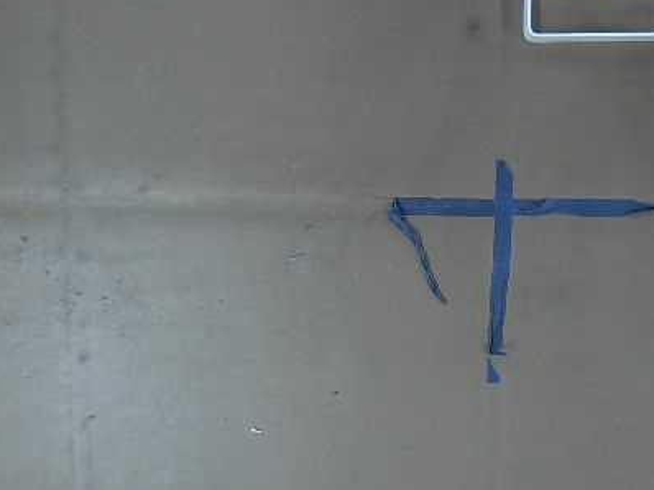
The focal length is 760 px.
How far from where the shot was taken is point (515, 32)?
0.426 meters

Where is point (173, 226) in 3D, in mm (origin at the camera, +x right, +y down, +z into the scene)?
(-89, -11, 448)

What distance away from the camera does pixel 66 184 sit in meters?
0.452

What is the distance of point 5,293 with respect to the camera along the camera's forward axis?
18.07 inches

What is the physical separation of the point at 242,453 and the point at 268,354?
0.062 meters

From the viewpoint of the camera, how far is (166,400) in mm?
455

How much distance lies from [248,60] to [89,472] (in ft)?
0.859

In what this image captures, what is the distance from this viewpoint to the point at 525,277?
1.420 feet

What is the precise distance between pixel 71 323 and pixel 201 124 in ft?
0.459

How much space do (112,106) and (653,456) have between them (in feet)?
1.221

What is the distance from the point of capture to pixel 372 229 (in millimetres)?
439

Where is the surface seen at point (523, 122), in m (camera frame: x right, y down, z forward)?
(0.110, -0.068, 0.428)

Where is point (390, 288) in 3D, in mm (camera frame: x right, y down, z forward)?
(37, 25, 440)

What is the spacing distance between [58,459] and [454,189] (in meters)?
0.286

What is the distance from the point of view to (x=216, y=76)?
0.441 meters

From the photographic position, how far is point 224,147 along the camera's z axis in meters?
0.443

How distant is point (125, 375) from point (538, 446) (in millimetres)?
248

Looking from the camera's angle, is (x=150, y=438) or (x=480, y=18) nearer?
(x=480, y=18)

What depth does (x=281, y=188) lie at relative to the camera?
0.442 m
